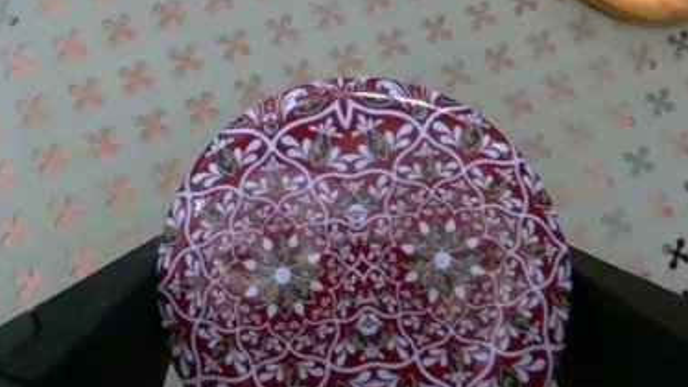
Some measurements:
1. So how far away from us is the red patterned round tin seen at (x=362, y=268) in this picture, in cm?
about 8.5 cm
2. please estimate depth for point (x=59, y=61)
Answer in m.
about 0.123 m
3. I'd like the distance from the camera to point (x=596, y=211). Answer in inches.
about 5.5 in
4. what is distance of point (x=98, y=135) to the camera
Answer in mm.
about 123 mm
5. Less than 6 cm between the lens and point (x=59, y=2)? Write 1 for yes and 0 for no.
0
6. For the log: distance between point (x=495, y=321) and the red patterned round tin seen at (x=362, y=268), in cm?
about 2.0 cm
